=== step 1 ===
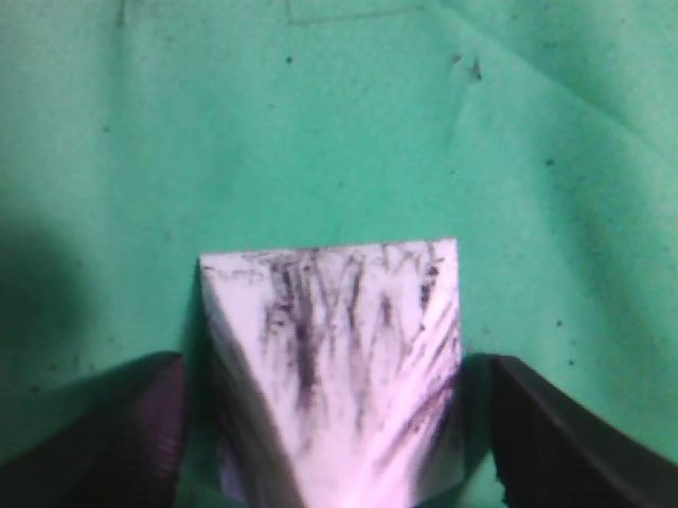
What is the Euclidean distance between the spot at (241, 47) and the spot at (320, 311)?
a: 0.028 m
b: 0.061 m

b

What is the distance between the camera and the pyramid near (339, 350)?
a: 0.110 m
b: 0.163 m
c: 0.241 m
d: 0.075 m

a

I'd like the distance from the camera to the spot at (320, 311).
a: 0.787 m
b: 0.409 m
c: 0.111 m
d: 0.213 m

c

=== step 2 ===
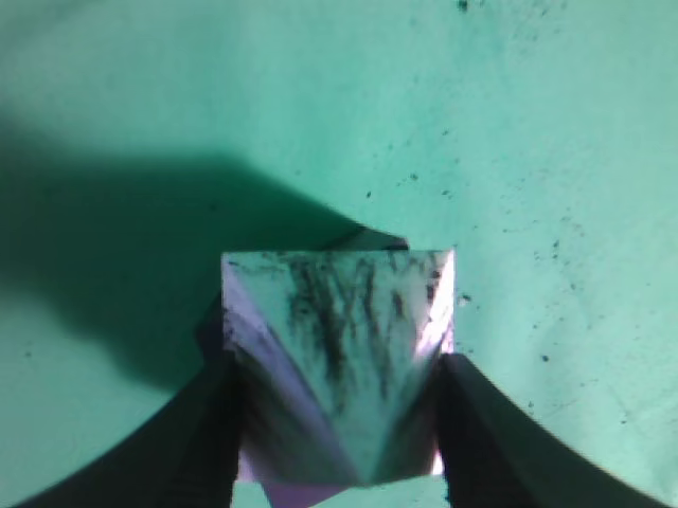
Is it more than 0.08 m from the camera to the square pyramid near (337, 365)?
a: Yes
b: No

a

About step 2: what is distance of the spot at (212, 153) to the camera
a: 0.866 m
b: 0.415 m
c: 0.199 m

c

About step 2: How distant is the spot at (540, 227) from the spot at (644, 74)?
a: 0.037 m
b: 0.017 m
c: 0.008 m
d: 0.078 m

d

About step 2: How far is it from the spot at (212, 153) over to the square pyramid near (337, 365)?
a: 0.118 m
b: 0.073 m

a

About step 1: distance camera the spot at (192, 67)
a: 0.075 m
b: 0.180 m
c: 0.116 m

c

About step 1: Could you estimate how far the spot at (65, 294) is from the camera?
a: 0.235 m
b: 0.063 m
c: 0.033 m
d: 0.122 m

d

